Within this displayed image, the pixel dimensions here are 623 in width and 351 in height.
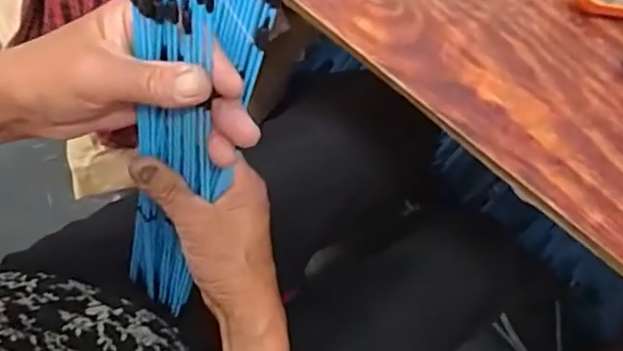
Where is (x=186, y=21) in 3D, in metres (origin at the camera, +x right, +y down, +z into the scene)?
(-0.062, -0.076, 0.306)

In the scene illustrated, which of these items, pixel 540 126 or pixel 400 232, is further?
pixel 400 232

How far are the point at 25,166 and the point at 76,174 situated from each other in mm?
377

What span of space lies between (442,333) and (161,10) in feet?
1.381

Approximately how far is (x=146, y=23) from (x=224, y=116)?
0.062m

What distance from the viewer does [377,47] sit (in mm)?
396

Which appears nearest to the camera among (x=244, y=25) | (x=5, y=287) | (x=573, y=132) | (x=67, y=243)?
(x=244, y=25)

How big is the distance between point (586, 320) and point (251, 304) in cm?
79.6

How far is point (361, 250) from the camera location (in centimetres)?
60.9

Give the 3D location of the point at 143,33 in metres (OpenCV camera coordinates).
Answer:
(-0.088, -0.074, 0.324)

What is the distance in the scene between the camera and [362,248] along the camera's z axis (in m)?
0.609

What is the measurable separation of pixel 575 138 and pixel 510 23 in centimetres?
8.6

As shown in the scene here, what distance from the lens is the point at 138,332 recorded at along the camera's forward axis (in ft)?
1.468

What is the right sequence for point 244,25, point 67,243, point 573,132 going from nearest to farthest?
point 244,25, point 573,132, point 67,243

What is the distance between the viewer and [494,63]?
1.284ft

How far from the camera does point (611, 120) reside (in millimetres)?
382

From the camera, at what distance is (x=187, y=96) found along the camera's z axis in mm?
316

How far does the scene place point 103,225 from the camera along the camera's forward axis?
568mm

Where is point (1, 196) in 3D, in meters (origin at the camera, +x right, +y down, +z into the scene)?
(-0.588, 0.040, 1.189)

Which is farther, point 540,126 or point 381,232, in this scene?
point 381,232

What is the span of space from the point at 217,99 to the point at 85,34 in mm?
75

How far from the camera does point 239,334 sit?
1.291 feet
